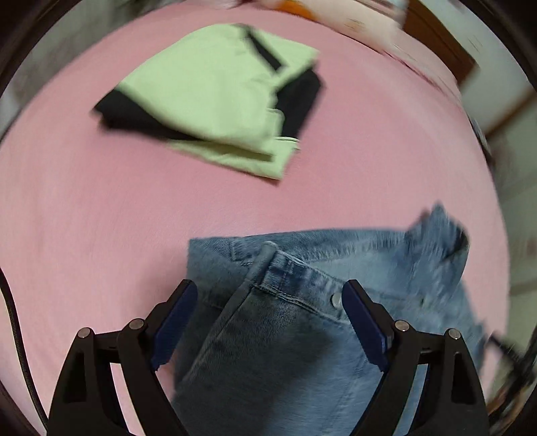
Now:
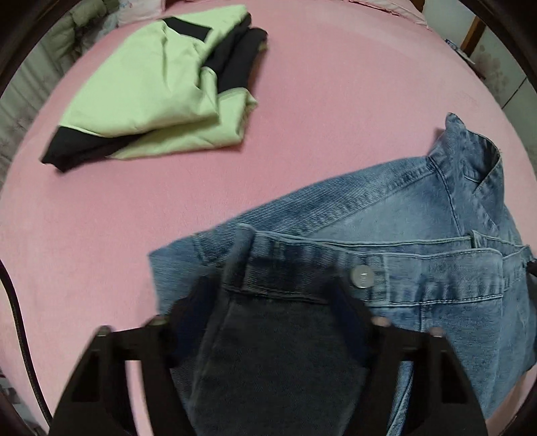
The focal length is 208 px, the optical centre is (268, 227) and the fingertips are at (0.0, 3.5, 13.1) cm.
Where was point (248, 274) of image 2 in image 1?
[266, 276]
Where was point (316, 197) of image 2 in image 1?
[321, 238]
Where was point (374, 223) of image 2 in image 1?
[352, 269]
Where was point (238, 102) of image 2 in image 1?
[289, 147]
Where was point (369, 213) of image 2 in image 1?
[351, 260]
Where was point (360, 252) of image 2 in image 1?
[340, 284]
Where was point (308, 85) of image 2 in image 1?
[342, 145]
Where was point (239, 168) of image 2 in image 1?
[273, 198]
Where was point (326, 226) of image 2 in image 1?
[320, 260]
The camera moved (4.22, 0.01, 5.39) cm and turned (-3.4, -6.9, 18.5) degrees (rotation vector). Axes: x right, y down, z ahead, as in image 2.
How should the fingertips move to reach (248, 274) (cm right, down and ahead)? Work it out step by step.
In image 1: (266, 276)
Lens distortion: small
Without the rotation = (266, 276) rotated by (3.4, 6.9, -18.5) degrees = (304, 258)
Shift in x = 304 - 248 = 56 px
Pixels from centre = 304 - 268 = 36 px
Depth = (focal length * move right - pixels from centre * move ahead) / shift = (208 * 4.22 - 36 * 5.39) / 56 = (877.76 - 194.04) / 56 = 683.72 / 56 = 12.2 cm
Right of the camera = (x - centre x) * depth / focal length = (248 - 268) * 12.2 / 208 = -1.2 cm
Down from the camera = (y - centre y) * depth / focal length = (274 - 227) * 12.2 / 208 = 2.8 cm
Offset = (right, down, depth) - fingertips = (-1.2, 2.8, 12.2) - (0.0, 3.5, 13.1) = (-1.2, -0.7, -0.9) cm
Between the fingers? yes
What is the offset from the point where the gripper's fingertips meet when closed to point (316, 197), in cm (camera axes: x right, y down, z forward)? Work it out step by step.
In image 1: (321, 238)
Lens distortion: small
Without the rotation = (321, 238) rotated by (3.4, 6.9, -18.5) degrees = (347, 204)
Shift in x = 347 - 316 = 31 px
Pixels from centre = 347 - 268 = 79 px
Depth = (focal length * move right - pixels from centre * move ahead) / shift = (208 * 4.22 - 79 * 5.39) / 31 = (877.76 - 425.81) / 31 = 451.95 / 31 = 14.6 cm
Right of the camera: about 3.5 cm
Down from the camera: about -2.2 cm
Offset = (right, down, depth) - fingertips = (3.5, -2.2, 14.6) - (0.0, 3.5, 13.1) = (3.5, -5.7, 1.5) cm
Between the fingers? no
